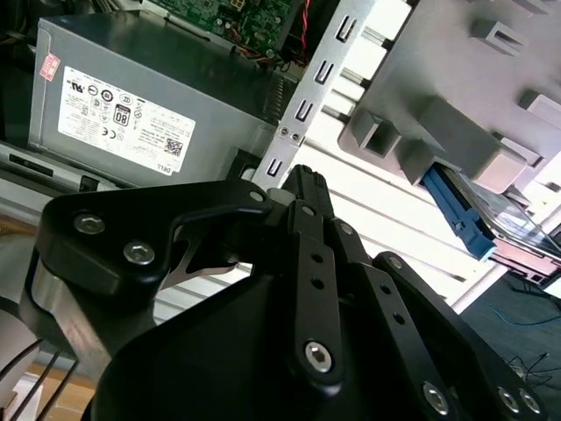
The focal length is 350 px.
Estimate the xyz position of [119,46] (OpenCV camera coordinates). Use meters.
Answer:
(-0.093, -0.094, 0.199)

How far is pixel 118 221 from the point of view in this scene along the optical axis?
79mm

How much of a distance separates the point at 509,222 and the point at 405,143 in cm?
13.0

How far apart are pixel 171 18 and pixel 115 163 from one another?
0.545ft

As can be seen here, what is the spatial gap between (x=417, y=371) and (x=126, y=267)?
0.203ft

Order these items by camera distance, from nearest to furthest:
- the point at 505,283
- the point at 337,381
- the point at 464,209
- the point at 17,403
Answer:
the point at 337,381
the point at 464,209
the point at 17,403
the point at 505,283

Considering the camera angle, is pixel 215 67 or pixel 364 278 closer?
pixel 364 278

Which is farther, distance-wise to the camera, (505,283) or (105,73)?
(505,283)

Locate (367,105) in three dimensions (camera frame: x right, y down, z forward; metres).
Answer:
(0.089, -0.104, 0.350)

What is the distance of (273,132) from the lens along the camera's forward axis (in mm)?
207

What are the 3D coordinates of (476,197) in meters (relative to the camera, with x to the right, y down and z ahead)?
(0.171, -0.009, 0.300)

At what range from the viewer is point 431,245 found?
447 mm

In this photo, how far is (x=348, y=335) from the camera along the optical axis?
8.3 centimetres

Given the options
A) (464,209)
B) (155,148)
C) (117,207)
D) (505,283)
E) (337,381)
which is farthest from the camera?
(505,283)

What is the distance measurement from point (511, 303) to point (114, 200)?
194.8cm

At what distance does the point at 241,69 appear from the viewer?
0.286 metres

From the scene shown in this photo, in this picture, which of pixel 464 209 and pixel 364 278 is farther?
pixel 464 209

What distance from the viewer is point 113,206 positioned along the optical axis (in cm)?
8.3

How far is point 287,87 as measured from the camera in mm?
298

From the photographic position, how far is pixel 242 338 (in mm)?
70

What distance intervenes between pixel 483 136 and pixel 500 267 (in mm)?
291

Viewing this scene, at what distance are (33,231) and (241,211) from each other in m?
0.460

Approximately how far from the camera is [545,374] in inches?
74.21
